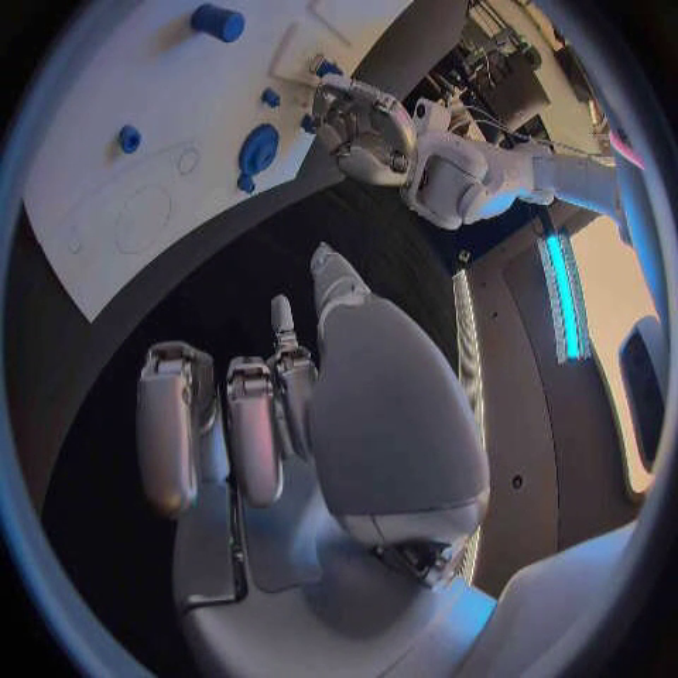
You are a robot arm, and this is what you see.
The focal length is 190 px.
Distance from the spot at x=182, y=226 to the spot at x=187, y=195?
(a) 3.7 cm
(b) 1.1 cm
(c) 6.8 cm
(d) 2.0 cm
(a) 3.7 cm
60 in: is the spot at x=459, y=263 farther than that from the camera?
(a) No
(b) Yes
(b) Yes
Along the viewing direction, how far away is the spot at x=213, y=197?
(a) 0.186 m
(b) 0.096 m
(a) 0.186 m
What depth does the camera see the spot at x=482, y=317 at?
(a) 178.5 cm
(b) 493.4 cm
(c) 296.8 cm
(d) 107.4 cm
(a) 178.5 cm
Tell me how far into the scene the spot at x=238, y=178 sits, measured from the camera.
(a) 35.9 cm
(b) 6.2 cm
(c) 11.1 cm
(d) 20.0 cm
(d) 20.0 cm
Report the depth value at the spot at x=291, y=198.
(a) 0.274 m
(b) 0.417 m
(b) 0.417 m
